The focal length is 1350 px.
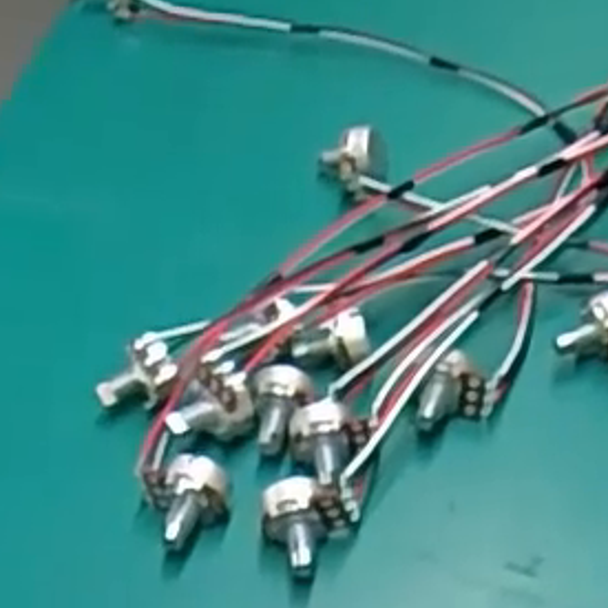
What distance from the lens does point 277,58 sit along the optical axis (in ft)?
1.446

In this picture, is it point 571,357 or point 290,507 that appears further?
point 571,357

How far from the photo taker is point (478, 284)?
1.170 ft

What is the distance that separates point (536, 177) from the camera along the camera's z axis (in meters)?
0.380

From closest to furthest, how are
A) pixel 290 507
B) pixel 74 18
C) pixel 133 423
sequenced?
pixel 290 507 < pixel 133 423 < pixel 74 18

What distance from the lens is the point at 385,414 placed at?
32.6 cm

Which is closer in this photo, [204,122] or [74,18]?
[204,122]

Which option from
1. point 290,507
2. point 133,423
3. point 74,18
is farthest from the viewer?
point 74,18

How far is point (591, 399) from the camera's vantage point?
1.137 ft

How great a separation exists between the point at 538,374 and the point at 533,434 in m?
0.018

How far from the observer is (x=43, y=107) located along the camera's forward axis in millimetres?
444

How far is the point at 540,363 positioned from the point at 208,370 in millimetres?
88

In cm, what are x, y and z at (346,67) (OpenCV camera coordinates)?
(1.4, -7.6, 43.0)

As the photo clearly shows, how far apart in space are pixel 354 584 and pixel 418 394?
4.8 cm

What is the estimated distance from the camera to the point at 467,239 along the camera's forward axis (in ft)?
1.214

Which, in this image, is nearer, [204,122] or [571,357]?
[571,357]

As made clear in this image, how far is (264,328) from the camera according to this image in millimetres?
344

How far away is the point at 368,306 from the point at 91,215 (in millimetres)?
101

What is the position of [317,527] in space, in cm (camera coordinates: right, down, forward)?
(0.3, 5.2, 31.5)

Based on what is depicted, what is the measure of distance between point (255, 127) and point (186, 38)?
0.053 meters

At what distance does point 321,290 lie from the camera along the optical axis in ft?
1.144

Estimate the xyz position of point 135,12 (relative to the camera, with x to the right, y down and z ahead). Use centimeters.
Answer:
(-5.9, -10.2, 46.6)
